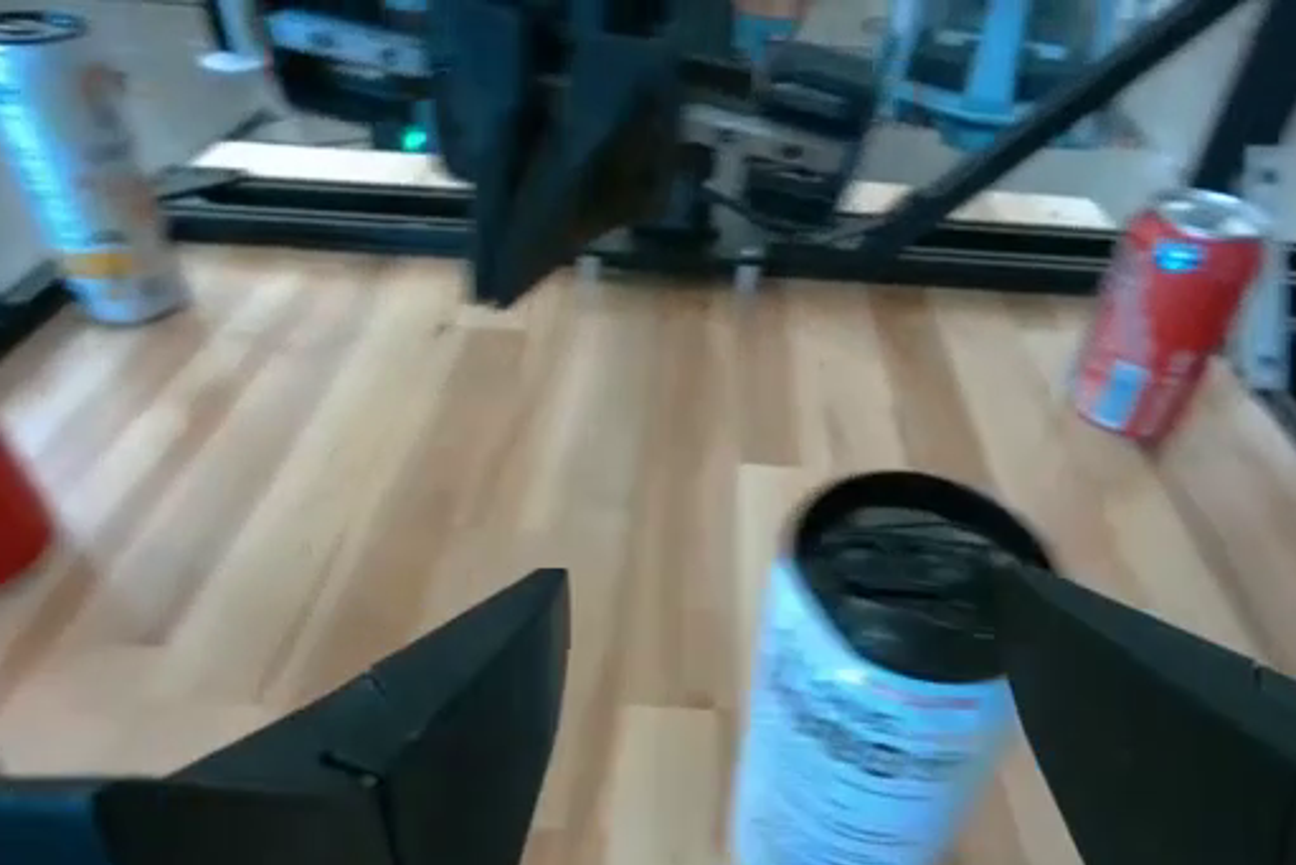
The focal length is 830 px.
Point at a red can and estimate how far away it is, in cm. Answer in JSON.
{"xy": [1185, 265], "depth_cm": 38.5}
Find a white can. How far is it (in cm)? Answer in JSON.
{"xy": [46, 87], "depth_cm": 39.9}
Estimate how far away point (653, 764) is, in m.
0.293
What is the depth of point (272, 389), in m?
0.447
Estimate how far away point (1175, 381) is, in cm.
42.2
